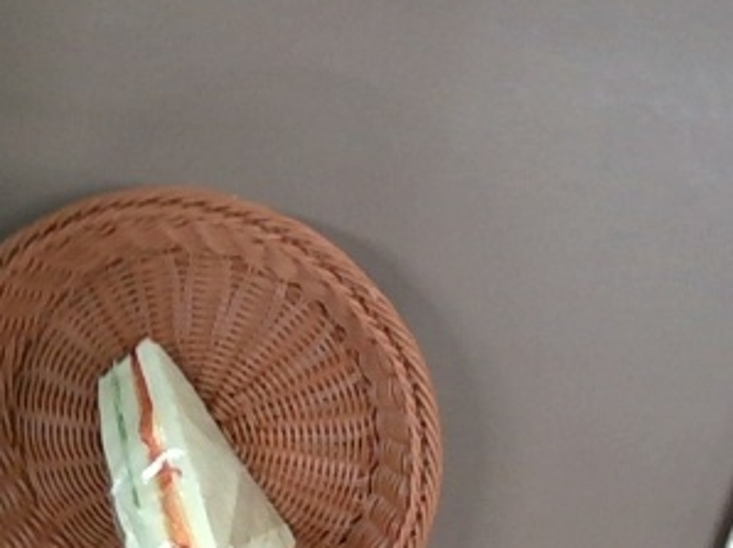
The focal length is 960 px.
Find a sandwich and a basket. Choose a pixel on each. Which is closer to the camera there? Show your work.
Sandwich: pixel (180, 482), depth ≈ 49.6 cm
Basket: pixel (330, 305), depth ≈ 54.6 cm
Depths: 49.6 < 54.6
Closer to the camera: sandwich
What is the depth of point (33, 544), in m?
0.578
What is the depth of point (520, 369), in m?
0.568
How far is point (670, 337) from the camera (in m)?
0.559
